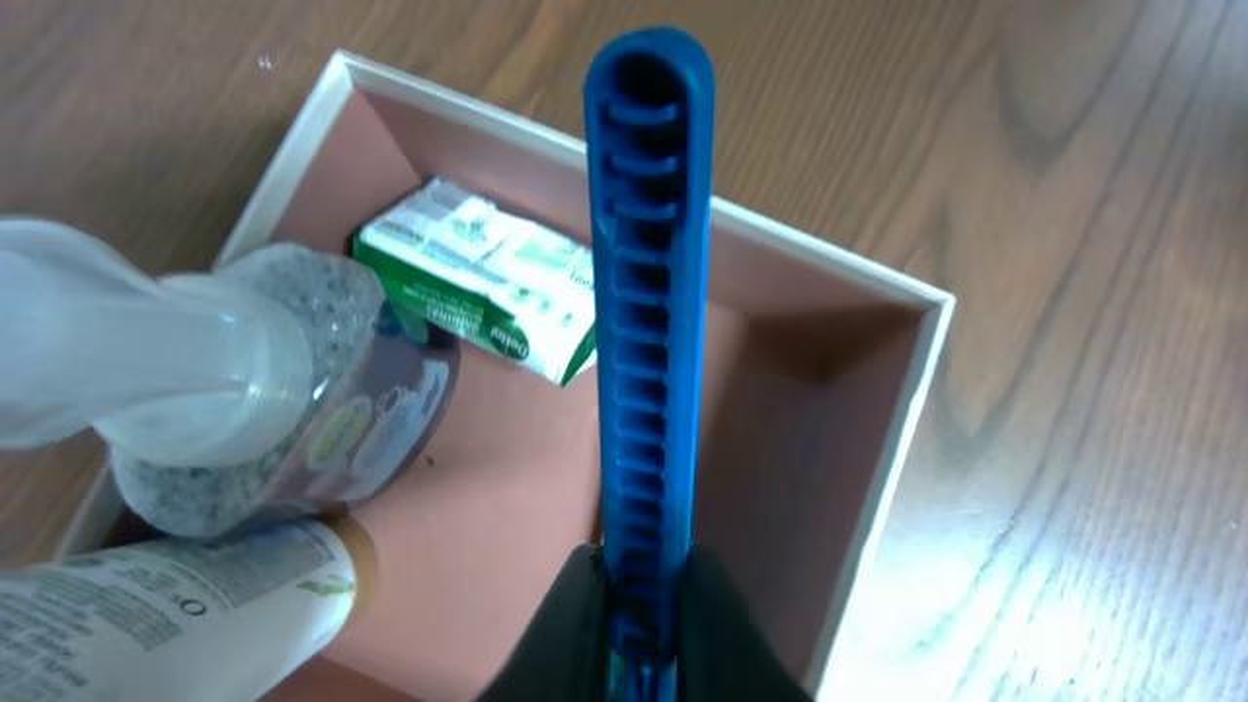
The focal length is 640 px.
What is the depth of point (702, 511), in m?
0.251
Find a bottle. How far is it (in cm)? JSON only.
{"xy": [254, 381], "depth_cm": 13.7}
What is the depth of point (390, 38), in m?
0.286
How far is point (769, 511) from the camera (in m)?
0.251
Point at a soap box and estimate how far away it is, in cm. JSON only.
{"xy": [478, 272], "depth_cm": 21.8}
